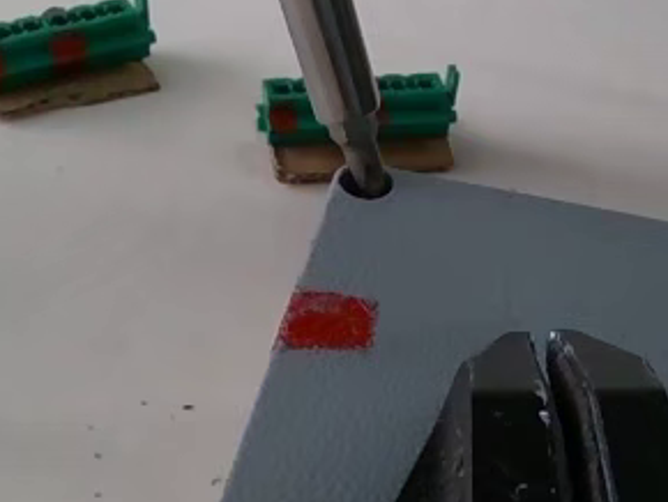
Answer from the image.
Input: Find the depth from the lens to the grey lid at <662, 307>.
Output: 118 mm.
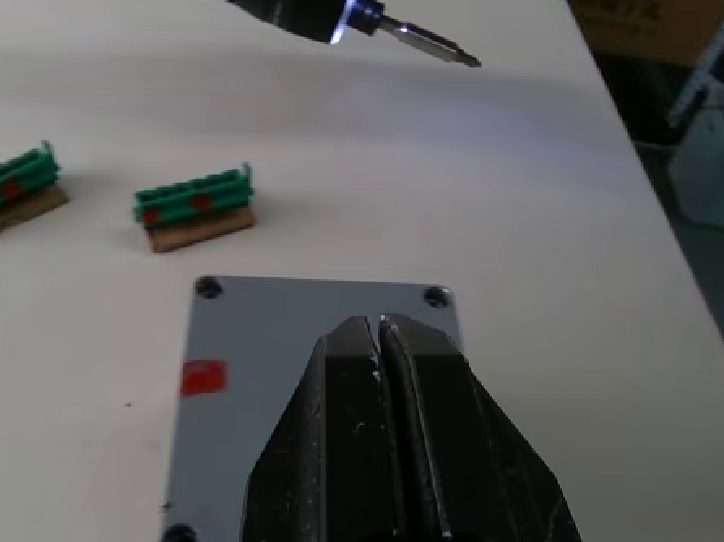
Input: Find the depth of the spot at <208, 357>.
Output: 159 mm.
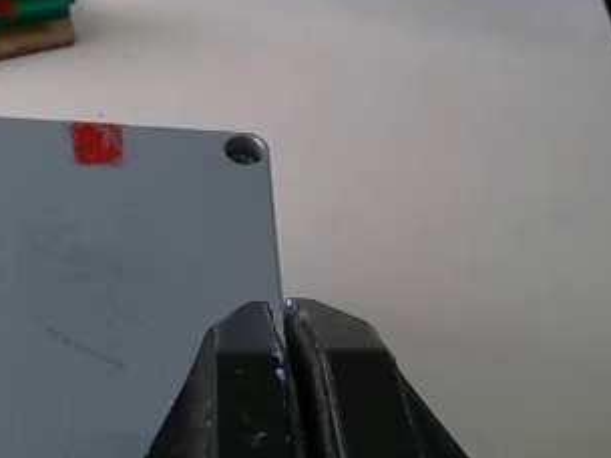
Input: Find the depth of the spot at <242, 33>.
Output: 259 mm.
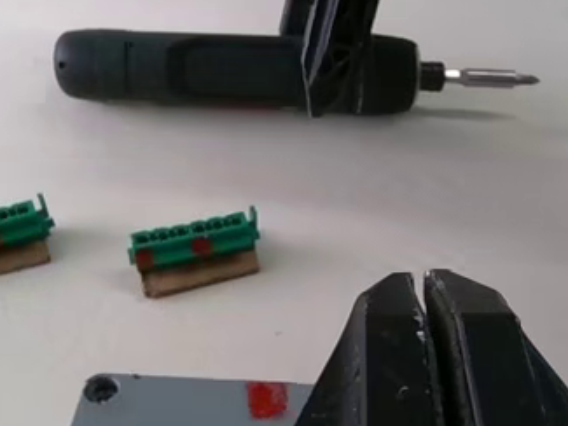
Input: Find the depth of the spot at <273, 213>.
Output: 296 mm.
